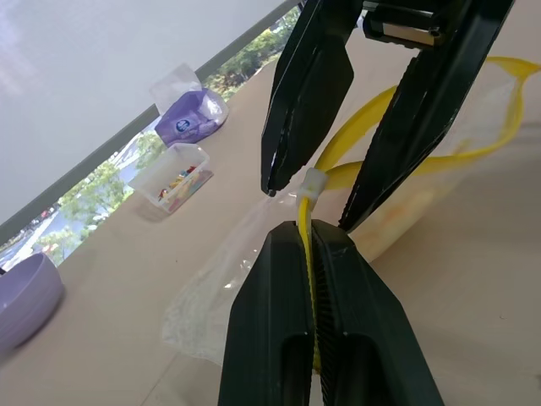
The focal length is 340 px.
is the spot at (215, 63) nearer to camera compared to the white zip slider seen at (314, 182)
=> No.
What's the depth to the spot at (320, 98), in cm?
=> 11.3 cm.
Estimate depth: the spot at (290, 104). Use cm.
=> 10.7 cm.
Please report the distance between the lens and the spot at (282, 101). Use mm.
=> 108 mm.
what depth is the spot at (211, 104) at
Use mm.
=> 530 mm.
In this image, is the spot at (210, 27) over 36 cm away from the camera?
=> Yes.
